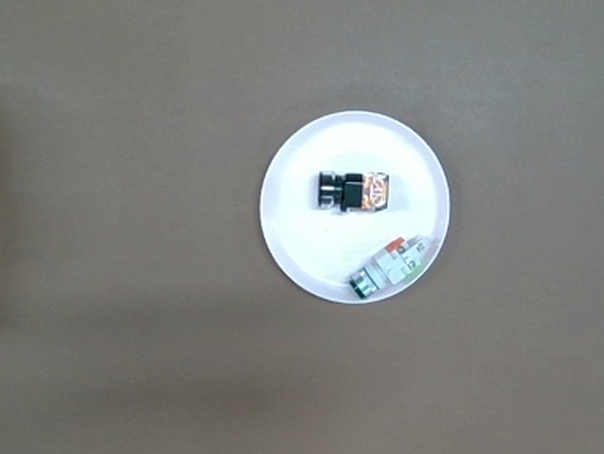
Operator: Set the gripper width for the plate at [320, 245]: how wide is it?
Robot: Roughly 183 mm.
